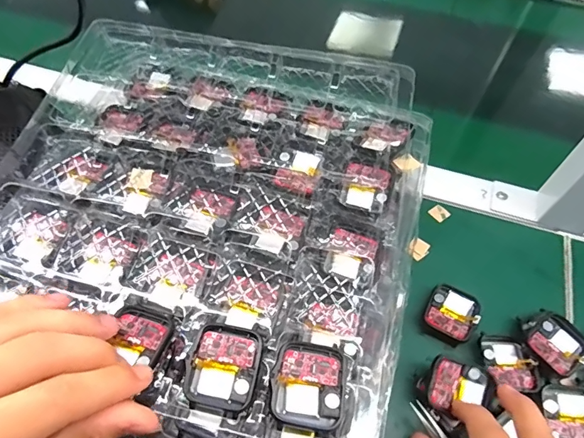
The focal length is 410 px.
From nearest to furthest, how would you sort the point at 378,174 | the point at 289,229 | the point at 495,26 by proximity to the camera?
the point at 289,229, the point at 378,174, the point at 495,26

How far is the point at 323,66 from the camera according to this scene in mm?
348

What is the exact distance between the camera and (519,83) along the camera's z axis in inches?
29.31

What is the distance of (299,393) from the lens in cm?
21.0

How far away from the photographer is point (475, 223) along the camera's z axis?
392 mm

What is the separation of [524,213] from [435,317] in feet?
0.486

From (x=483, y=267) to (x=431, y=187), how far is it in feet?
0.302

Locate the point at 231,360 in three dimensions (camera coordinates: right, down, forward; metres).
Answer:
(-0.033, 0.077, 0.216)

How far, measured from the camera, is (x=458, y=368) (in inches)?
11.25

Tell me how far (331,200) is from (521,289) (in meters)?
0.185

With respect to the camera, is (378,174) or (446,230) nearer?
(378,174)

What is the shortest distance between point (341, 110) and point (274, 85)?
5.7 centimetres

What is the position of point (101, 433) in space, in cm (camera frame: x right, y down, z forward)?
(-8.4, 9.4, 16.9)

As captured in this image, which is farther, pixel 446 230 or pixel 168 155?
pixel 446 230

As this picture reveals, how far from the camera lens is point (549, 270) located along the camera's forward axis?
14.32 inches

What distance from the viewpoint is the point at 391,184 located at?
0.989ft

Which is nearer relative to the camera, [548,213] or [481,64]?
[548,213]

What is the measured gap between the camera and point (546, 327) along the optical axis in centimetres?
31.3

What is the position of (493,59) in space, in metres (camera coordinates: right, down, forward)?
(0.336, -0.265, 0.751)

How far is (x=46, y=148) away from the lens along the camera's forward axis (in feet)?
0.970

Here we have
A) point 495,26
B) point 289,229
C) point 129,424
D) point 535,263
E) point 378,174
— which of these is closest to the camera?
point 129,424

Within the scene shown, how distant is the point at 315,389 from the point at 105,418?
0.103m

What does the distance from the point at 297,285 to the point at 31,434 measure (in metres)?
0.153
